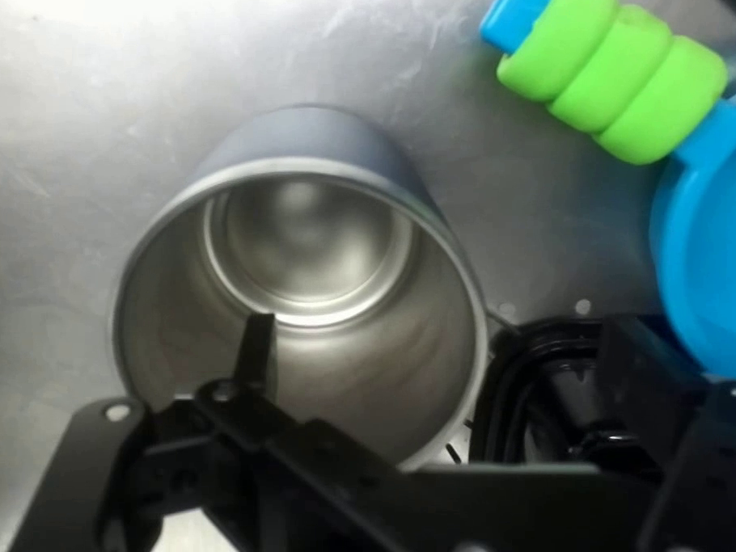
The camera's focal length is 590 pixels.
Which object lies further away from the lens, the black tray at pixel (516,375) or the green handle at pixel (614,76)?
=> black tray
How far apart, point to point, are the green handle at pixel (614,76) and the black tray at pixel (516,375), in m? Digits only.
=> 0.120
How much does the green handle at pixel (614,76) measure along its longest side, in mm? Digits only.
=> 53
